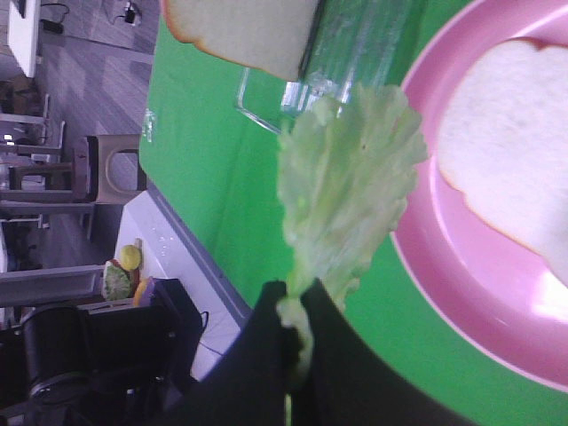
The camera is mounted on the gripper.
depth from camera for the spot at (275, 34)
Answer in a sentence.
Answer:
Measured from the camera, the spot at (275, 34) is 15.0 inches away.
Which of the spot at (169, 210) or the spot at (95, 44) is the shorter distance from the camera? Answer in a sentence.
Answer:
Looking at the spot at (169, 210) and the spot at (95, 44), the camera sits closer to the spot at (169, 210).
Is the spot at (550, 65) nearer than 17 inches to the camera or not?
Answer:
Yes.
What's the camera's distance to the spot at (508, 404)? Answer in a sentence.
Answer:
The distance from the camera to the spot at (508, 404) comes out to 10.4 inches.
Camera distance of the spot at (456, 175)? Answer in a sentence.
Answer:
The estimated depth of the spot at (456, 175) from the camera is 10.4 inches.
